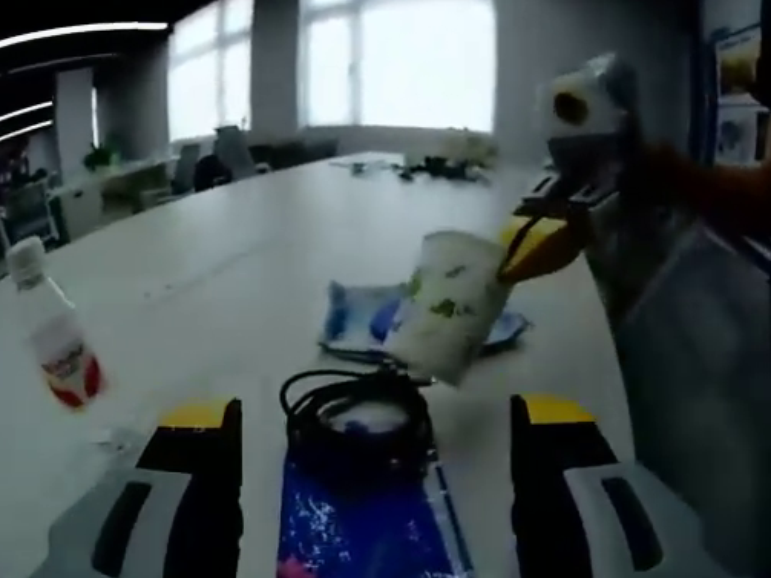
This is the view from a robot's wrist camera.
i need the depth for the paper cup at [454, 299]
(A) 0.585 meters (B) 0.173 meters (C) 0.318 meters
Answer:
(B)
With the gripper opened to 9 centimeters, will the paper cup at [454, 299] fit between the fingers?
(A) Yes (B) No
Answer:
(A)
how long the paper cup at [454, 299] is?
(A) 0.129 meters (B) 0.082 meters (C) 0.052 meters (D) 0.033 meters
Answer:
(B)
